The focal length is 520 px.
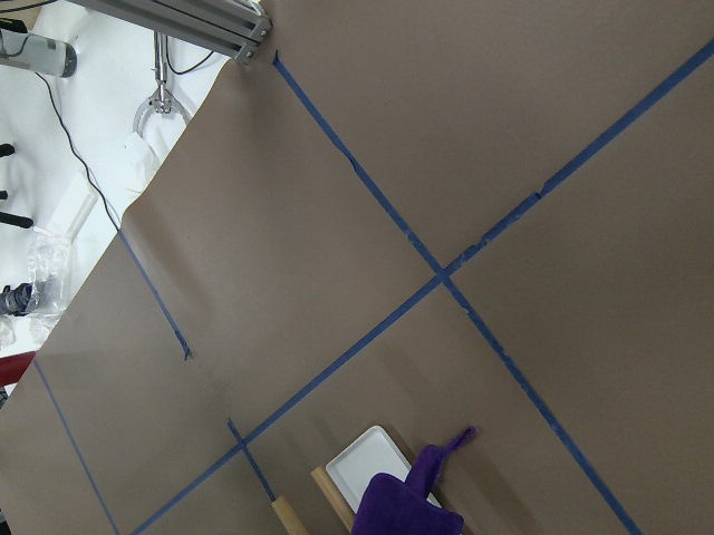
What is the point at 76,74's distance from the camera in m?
1.043

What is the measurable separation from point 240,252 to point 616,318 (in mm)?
466

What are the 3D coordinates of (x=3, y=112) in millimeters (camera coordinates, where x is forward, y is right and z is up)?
(1212, -837, 364)

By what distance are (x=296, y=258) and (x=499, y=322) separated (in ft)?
0.875

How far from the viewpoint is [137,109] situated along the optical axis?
3.085 ft

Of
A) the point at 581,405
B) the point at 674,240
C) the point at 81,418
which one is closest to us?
the point at 674,240

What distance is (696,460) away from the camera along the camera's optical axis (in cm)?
44.4

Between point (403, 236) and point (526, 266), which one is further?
point (403, 236)

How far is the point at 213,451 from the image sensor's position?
2.538 feet

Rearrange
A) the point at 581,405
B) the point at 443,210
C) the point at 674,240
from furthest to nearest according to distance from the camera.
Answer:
the point at 443,210 > the point at 581,405 > the point at 674,240

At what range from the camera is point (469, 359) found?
1.791ft

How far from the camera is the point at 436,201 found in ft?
1.798

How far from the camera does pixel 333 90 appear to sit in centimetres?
60.3

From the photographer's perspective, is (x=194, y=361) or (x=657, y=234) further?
(x=194, y=361)

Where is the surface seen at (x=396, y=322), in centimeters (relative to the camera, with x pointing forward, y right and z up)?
(58.8, 4.4, -6.5)

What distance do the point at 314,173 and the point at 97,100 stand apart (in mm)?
630

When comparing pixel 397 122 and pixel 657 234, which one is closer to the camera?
pixel 657 234

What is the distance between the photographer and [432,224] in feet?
1.816

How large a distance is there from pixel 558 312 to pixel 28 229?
1.190 meters

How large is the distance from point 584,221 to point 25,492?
48.95 inches

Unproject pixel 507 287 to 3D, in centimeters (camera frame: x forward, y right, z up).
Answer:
(51.8, 14.9, -2.1)

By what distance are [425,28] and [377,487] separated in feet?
1.472

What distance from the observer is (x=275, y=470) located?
712 mm
